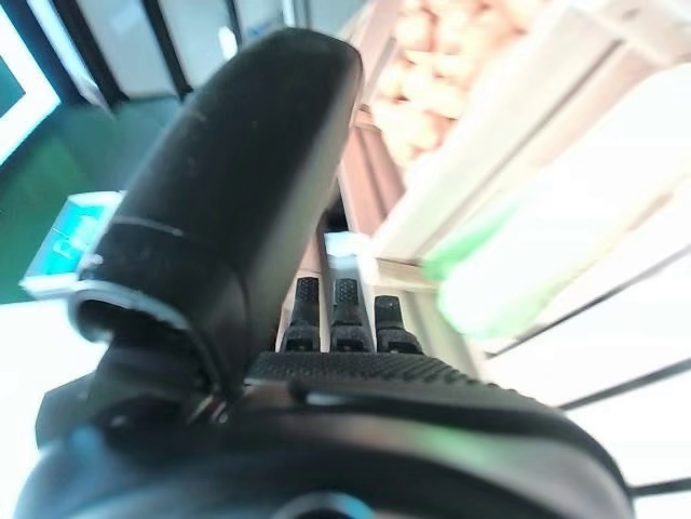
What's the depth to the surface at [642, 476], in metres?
The depth is 0.247 m.
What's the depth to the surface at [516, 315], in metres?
The depth is 0.350 m.
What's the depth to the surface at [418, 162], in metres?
The depth is 0.482 m.
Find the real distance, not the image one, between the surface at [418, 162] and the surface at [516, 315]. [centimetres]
Just about 25.1 cm.
